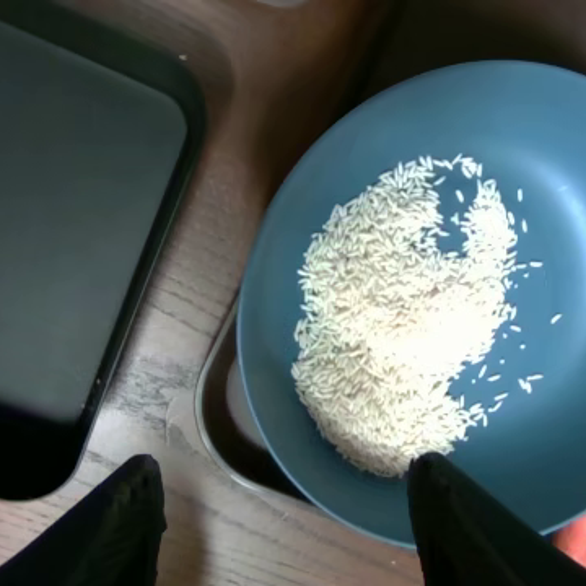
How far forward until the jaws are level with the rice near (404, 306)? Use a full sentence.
In the gripper's forward direction, the gap from the tips to the rice near (404, 306) measures 148 mm.
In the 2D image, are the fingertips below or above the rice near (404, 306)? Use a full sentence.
The fingertips appear below the rice near (404, 306) in the 2D image.
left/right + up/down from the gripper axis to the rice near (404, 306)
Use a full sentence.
The in-plane displacement from the gripper axis to the rice near (404, 306) amounts to 55 mm right and 41 mm down.
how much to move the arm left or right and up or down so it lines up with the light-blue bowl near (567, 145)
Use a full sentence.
The gripper is lined up with the light-blue bowl near (567, 145) once it moves 120 mm right and 30 mm up.
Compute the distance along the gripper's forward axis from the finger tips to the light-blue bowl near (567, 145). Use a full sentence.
Projected onto the approach axis, the distance from the fingertips to the light-blue bowl near (567, 145) comes to 159 mm.
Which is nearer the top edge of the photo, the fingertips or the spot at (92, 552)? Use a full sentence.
The fingertips are closer to the top edge than the spot at (92, 552).
